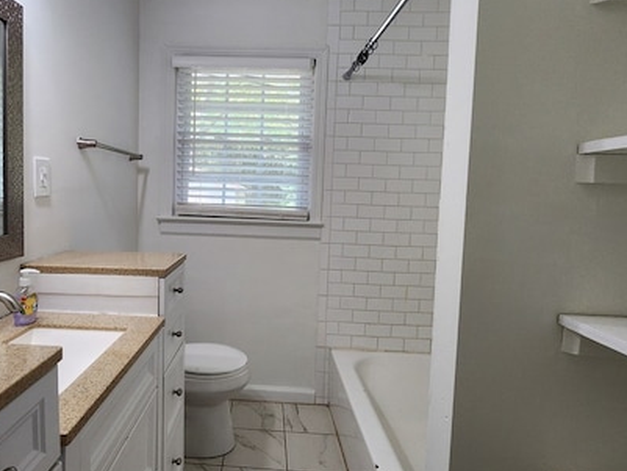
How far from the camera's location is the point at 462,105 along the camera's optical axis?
1.06 m

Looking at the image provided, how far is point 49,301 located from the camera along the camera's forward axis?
4.20 feet

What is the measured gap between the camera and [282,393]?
8.84 ft

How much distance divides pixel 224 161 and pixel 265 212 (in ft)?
1.30

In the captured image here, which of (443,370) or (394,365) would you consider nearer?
(443,370)

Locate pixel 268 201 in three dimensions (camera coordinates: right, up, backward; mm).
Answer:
(-295, 215, -2616)

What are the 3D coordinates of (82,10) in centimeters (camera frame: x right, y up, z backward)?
(-98, 95, -163)

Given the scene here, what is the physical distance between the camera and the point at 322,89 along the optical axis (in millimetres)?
2546

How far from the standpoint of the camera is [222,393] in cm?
201

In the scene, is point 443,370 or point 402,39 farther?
point 402,39

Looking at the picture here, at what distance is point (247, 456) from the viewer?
2.13 metres

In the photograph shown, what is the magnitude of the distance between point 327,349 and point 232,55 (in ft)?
6.17

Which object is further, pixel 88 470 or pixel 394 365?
pixel 394 365

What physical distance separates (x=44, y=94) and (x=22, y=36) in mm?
209

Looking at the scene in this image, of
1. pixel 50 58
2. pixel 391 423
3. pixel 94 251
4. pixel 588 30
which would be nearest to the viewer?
pixel 588 30

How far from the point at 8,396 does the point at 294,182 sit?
2.21 m

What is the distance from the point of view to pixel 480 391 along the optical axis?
3.57ft

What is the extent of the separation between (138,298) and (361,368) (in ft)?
5.39

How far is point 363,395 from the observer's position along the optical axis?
87.4 inches

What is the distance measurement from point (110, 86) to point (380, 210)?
168cm

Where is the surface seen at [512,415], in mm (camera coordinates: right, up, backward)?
(446, -415, -1105)

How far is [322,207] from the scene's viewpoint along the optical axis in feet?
8.64

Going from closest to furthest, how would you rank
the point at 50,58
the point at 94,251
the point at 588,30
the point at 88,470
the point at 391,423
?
the point at 88,470 → the point at 588,30 → the point at 50,58 → the point at 94,251 → the point at 391,423
